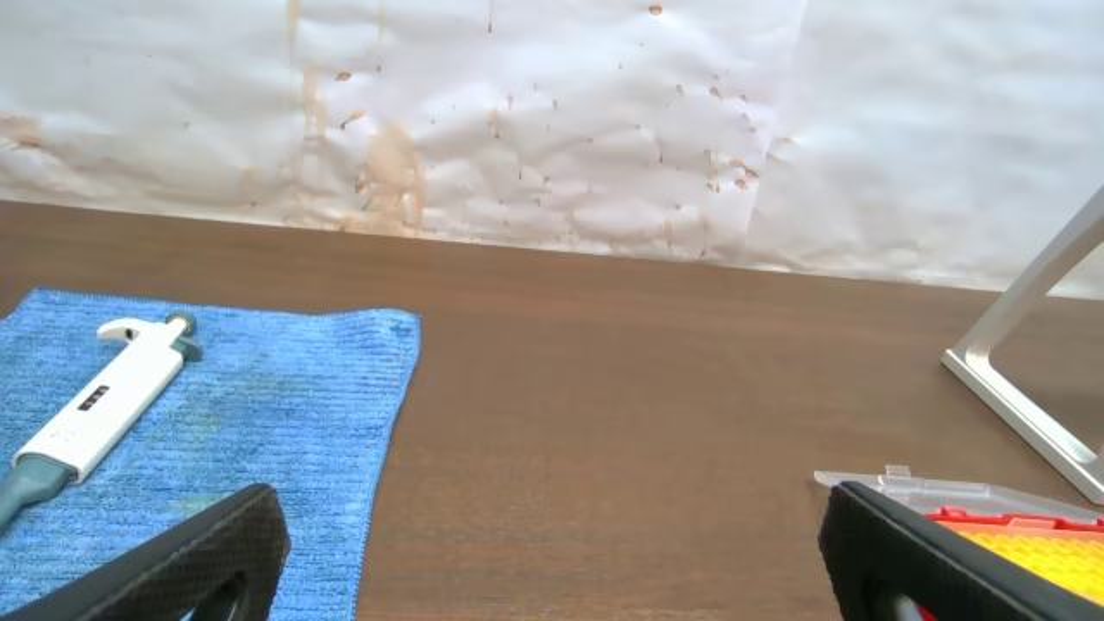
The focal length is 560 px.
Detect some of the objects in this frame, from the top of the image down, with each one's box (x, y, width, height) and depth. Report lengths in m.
1. white metal stand: [942, 188, 162, 317], 0.424 m
2. blue cloth: [0, 290, 421, 331], 0.351 m
3. white pipette: [0, 312, 202, 216], 0.289 m

